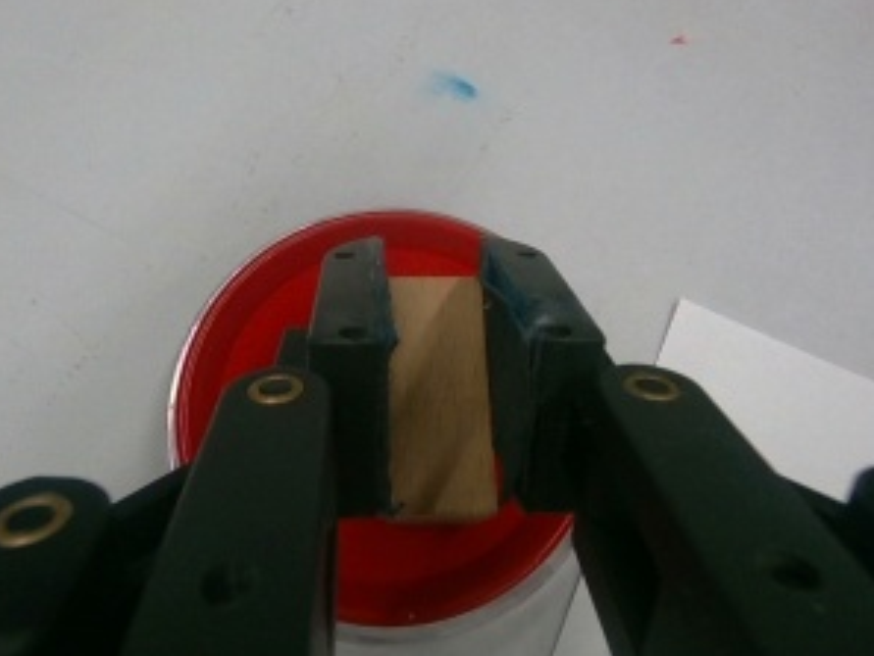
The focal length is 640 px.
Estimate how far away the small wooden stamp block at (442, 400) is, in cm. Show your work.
Physical size ≈ 3.7 cm
Edge pixels: (442, 277), (442, 522)
Size in pixels = 522 - 277 = 245 px
Depth = focal length * physical size / size in pixels = 640 * 3.7 / 245 = 9.7 cm
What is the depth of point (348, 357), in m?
0.079
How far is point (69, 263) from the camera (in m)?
0.139
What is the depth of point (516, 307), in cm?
8.8
